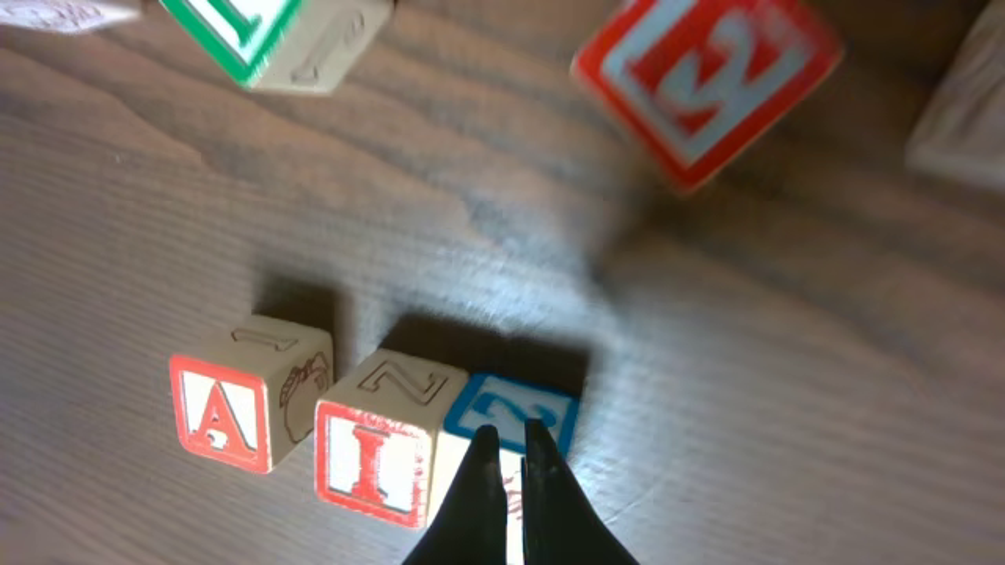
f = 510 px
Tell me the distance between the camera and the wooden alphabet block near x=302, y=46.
About 4.1 inches.
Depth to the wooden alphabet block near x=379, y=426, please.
About 4.6 inches.
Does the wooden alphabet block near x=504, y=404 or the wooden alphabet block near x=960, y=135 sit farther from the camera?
The wooden alphabet block near x=504, y=404.
